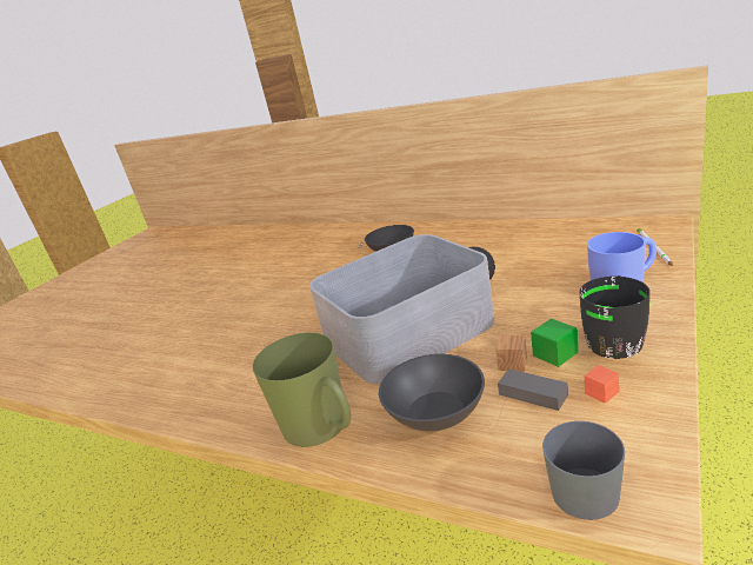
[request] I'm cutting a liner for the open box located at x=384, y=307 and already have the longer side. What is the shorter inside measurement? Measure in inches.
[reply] 6.6 inches
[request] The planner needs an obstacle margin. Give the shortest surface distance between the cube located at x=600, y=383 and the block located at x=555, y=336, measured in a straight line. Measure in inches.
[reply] 2.1 inches
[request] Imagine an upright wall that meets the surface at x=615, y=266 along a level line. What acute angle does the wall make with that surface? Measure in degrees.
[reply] 1 deg
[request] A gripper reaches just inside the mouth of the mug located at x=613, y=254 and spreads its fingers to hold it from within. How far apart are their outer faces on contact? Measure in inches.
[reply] 2.8 inches
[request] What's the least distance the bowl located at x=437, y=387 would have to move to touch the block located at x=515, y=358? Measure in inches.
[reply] 1.8 inches
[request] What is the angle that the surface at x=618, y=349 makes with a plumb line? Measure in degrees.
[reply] 10 deg
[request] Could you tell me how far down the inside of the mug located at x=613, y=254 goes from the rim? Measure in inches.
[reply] 2.8 inches
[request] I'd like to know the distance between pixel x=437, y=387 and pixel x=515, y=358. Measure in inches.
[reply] 4.1 inches
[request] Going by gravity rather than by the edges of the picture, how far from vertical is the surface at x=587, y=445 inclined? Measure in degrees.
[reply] 5 deg
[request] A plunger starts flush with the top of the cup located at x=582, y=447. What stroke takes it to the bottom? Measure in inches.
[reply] 2.1 inches
